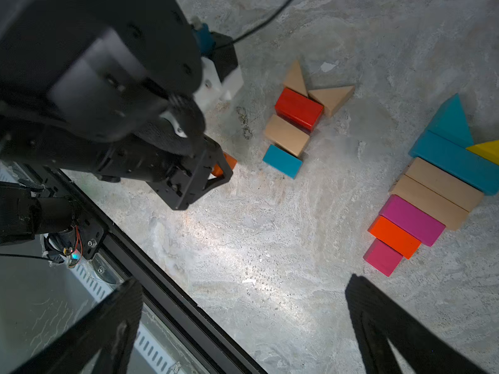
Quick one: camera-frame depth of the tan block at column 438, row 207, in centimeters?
24.8
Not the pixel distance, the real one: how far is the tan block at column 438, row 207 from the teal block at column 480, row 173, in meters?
0.054
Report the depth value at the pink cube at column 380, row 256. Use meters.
0.260
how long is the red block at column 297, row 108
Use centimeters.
6.1
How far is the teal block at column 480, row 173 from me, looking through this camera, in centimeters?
23.9
